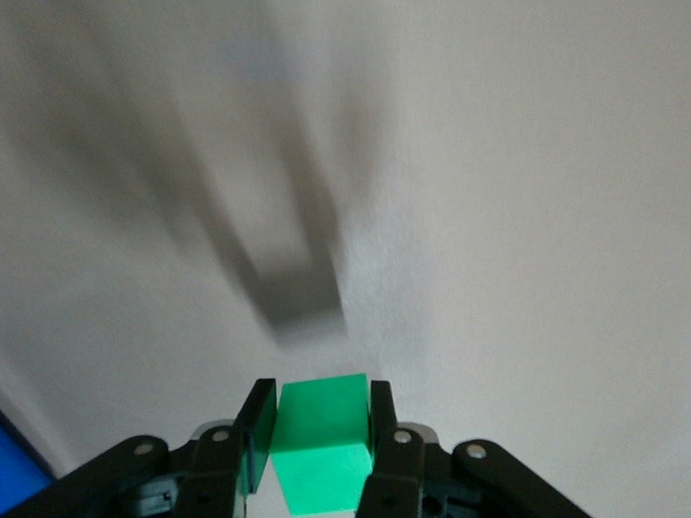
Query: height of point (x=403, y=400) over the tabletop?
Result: It's 0mm up.
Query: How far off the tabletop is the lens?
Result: The camera is at 159mm.
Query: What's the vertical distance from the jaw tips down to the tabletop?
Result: The drop is 47mm.
